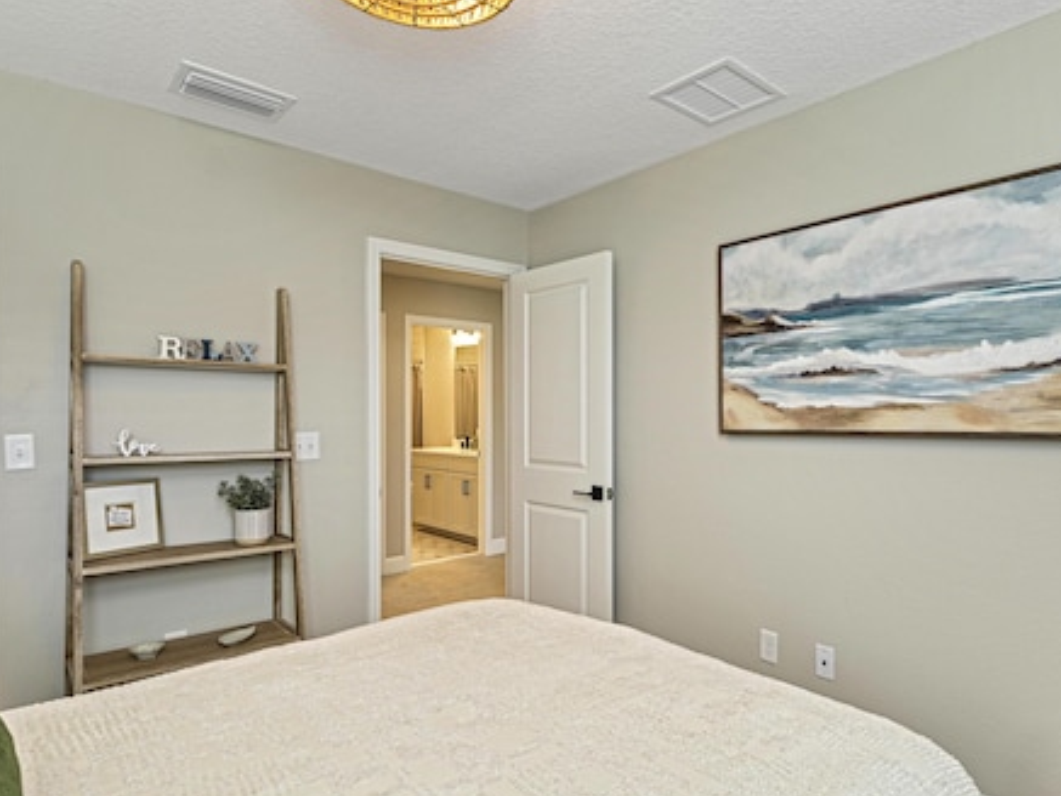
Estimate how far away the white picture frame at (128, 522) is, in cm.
252.0
